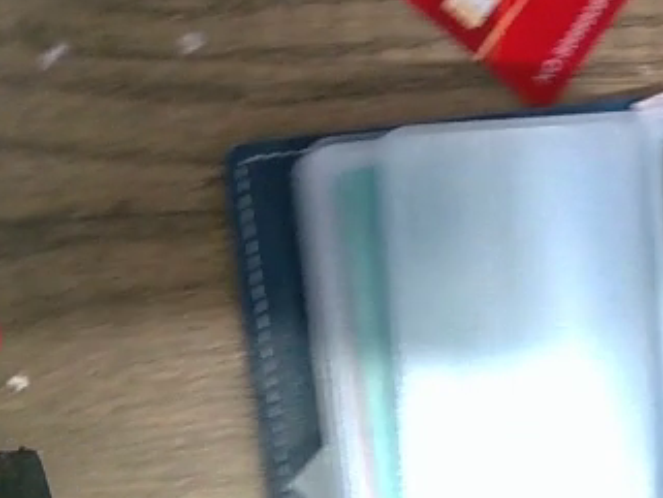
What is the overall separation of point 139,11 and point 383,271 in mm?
69

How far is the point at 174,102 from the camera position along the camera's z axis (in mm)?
159

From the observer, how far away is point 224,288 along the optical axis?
0.537 ft

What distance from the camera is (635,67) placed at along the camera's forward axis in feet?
0.562

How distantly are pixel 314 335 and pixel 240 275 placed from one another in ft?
0.062

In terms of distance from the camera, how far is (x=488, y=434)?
6.15 inches

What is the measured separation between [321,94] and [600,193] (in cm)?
5.9

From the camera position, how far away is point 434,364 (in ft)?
0.503

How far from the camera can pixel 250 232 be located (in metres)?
0.159

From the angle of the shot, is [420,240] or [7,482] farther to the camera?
[420,240]

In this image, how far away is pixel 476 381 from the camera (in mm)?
155

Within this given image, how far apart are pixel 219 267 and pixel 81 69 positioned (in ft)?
0.153

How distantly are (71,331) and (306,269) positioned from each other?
0.155ft

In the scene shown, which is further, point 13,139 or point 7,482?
point 13,139

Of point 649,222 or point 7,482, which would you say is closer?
point 7,482

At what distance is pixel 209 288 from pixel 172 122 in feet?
0.109

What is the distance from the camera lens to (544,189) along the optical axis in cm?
15.2

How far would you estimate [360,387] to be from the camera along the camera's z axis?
15.4 centimetres

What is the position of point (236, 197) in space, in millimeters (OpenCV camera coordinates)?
(-18, -10, 160)

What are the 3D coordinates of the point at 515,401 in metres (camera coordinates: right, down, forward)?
(0.035, 0.029, 0.156)

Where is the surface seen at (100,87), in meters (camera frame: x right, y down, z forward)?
(-0.044, -0.031, 0.157)
